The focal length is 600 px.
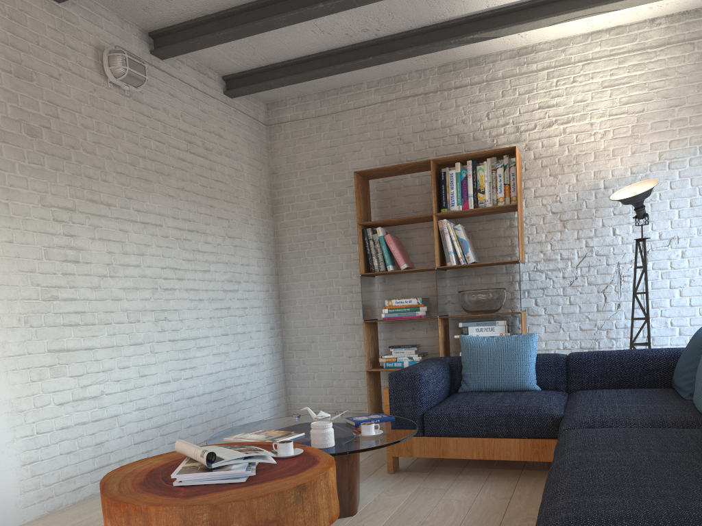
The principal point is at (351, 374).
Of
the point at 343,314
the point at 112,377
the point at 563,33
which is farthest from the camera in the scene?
the point at 343,314

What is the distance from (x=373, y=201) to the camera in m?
5.39

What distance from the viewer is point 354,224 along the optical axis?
18.0ft

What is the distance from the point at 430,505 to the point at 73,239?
2.56m

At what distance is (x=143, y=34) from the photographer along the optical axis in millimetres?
4125

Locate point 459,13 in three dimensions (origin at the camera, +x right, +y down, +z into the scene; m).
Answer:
(0.76, -2.53, 4.18)

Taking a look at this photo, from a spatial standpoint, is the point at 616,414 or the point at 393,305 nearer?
the point at 616,414

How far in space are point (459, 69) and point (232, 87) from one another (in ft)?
6.25

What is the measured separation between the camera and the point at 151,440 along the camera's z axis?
4.12m

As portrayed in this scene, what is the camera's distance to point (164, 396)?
167 inches

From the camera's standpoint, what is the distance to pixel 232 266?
509 cm

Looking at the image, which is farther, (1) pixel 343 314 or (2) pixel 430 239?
(1) pixel 343 314

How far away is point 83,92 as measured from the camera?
3620mm

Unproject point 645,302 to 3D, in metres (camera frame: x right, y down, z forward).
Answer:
(2.30, -0.56, 4.67)

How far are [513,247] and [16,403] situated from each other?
382cm

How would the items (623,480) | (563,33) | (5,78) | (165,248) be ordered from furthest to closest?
(563,33) → (165,248) → (5,78) → (623,480)

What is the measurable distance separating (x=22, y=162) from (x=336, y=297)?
9.66 ft

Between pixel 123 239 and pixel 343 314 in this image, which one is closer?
pixel 123 239

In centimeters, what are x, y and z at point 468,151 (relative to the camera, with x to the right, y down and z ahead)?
(99, -188, 503)

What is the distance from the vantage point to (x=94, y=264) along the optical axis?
368cm

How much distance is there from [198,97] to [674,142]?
3647 mm

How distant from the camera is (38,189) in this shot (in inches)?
130

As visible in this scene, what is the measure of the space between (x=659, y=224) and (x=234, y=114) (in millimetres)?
3593
